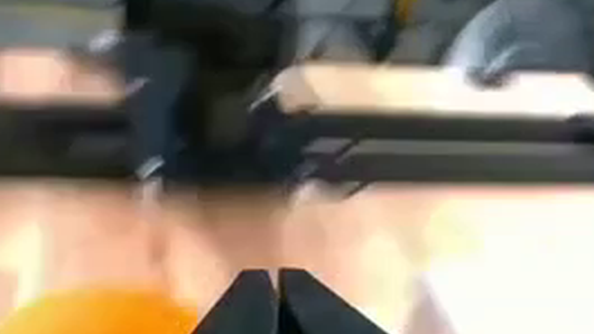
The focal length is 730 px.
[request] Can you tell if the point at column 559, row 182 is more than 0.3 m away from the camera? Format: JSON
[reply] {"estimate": true}
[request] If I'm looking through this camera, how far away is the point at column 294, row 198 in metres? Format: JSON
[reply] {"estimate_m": 0.509}
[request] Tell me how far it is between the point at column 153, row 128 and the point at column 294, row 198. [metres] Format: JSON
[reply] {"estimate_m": 0.108}
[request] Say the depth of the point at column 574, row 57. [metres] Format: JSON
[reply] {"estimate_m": 2.246}
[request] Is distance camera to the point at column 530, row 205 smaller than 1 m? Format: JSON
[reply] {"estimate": true}
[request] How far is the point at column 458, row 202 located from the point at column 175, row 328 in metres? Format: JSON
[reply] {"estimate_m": 0.275}
